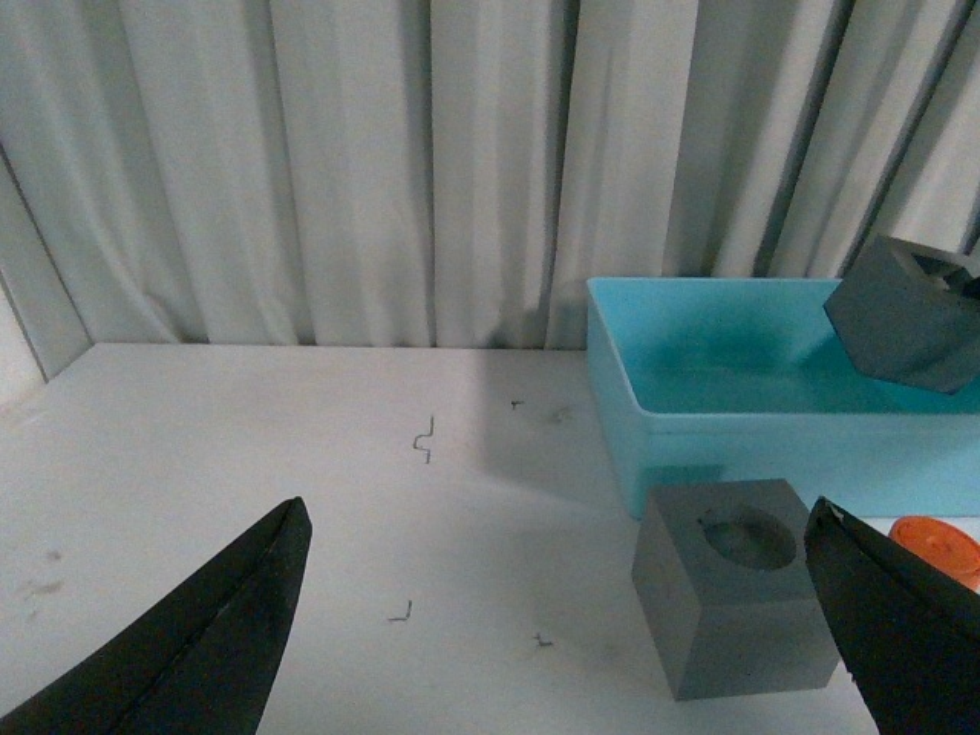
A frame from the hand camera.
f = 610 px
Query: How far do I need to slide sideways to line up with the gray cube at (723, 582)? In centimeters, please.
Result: right 11.0 cm
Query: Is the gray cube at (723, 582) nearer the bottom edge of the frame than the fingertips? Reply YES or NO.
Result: YES
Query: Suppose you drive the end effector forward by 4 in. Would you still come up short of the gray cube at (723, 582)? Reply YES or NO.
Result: YES
